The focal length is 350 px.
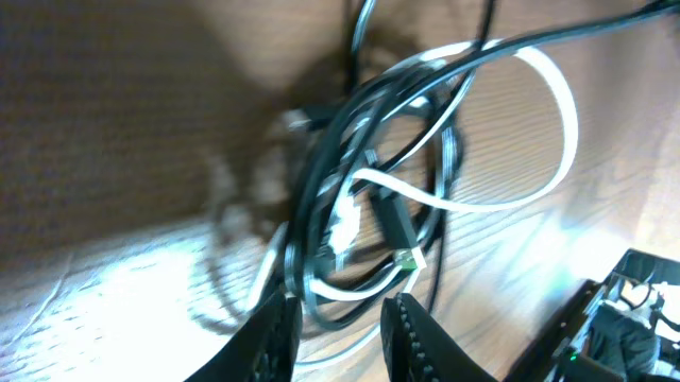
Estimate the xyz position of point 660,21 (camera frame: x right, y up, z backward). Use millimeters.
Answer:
(409, 219, -441)

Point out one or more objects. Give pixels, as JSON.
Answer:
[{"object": "white cable", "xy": [575, 126]}]

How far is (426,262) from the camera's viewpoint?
209mm

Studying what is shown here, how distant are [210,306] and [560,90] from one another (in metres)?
0.302

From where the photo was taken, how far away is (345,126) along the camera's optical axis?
4.75 inches

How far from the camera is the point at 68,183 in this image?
85 mm

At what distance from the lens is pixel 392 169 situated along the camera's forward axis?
16.0cm

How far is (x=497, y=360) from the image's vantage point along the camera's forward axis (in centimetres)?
35.7

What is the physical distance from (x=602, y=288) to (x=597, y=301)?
0.040 metres

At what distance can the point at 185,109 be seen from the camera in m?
0.098

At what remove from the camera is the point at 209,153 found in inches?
4.17

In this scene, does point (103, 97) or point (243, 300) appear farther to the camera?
point (243, 300)

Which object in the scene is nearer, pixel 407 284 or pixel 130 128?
pixel 130 128

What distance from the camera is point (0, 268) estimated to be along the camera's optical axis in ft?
0.265

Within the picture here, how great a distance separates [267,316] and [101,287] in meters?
0.053

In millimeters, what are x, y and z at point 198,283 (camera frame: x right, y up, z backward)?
(-48, -31, -114)

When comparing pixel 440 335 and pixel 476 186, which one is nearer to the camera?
pixel 440 335

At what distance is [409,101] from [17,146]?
0.113 metres
